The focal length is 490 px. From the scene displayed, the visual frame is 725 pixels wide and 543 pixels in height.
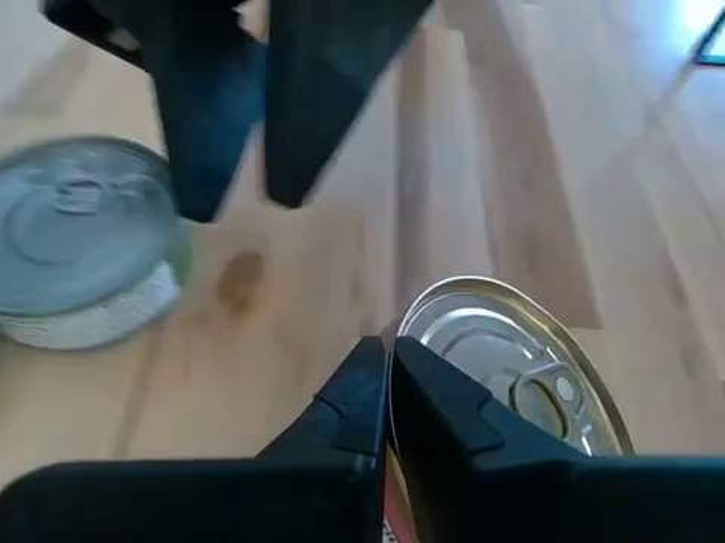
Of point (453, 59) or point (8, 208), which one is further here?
point (453, 59)

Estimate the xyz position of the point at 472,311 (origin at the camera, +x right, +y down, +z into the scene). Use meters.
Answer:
(0.031, 0.011, 0.141)

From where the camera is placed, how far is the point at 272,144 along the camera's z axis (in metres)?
0.108

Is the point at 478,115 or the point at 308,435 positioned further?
the point at 478,115

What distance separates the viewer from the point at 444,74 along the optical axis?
0.305 meters

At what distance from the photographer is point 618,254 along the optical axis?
0.232 m

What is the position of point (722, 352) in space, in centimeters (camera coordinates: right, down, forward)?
(14.9, 3.4, 20.5)

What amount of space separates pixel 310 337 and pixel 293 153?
3.86 inches

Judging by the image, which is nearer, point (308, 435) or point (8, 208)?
point (308, 435)

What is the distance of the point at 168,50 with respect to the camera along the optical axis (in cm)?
13.4

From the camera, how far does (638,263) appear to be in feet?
0.753

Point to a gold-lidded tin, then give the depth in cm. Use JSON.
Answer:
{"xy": [505, 370], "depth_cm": 13.5}

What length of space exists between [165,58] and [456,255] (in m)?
0.142

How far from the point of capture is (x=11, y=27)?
0.296 metres

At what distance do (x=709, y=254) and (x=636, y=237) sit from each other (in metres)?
0.034

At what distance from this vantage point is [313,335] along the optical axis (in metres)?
0.193

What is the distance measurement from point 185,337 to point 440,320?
0.105m

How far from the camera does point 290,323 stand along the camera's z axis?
195 mm
